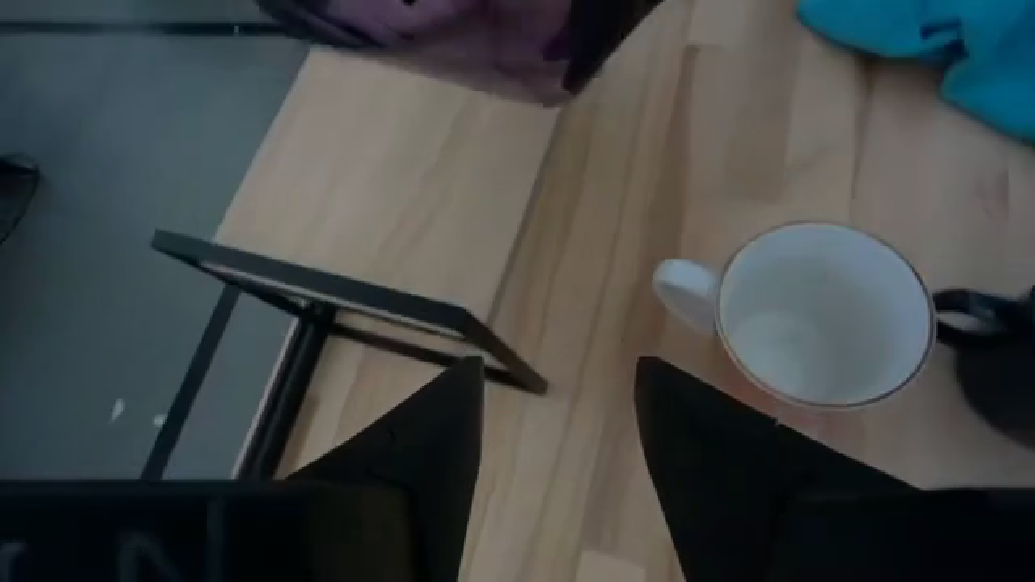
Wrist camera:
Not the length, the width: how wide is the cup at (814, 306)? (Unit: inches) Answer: Approx. 3.6in.
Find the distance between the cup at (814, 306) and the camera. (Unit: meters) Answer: Approx. 0.247m.
